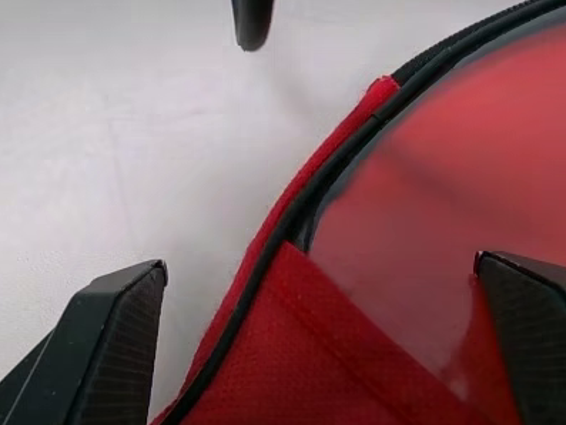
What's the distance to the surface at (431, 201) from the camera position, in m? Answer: 0.108
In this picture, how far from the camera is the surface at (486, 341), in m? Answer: 0.098
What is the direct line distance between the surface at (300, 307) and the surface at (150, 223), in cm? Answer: 5.6
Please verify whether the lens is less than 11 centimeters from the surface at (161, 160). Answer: no
